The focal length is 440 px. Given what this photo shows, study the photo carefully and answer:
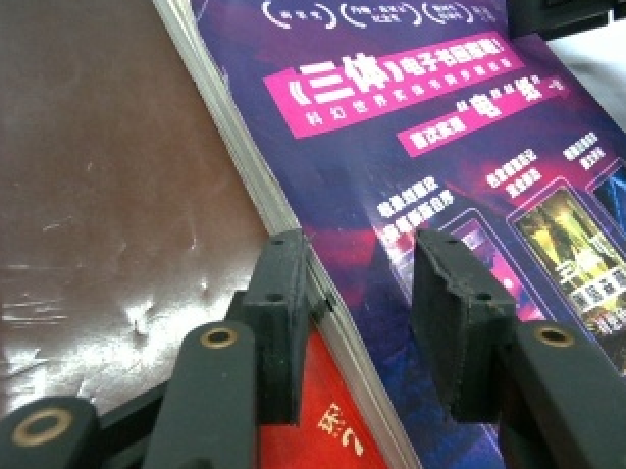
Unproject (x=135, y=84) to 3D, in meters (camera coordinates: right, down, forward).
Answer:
(-0.052, -0.044, 0.132)

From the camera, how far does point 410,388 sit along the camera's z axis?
0.10 meters

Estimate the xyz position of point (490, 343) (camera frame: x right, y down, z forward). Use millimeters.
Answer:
(29, 18, 70)

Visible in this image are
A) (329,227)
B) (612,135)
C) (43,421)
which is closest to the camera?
(43,421)

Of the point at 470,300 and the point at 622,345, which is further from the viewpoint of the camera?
the point at 622,345

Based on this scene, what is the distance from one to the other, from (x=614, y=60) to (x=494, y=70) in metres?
0.13

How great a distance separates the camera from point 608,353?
0.412 feet

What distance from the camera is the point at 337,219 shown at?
119 mm

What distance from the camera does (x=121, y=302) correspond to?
0.327 feet

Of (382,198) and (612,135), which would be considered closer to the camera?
(382,198)

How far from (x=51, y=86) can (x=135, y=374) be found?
0.08 metres

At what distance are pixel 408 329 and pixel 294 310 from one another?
0.03 m

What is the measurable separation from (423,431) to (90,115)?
0.12 meters

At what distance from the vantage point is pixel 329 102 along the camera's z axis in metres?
0.14

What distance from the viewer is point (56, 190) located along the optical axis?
0.354 ft

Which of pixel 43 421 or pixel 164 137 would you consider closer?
pixel 43 421

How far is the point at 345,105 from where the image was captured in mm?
145

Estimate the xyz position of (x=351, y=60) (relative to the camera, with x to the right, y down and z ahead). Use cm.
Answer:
(1.4, -6.3, 15.9)

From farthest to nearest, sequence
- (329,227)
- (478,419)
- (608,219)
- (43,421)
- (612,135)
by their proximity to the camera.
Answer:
(612,135), (608,219), (329,227), (478,419), (43,421)

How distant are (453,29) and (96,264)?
17.5 centimetres

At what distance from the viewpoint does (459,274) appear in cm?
7.9

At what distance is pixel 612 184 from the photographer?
6.71 inches
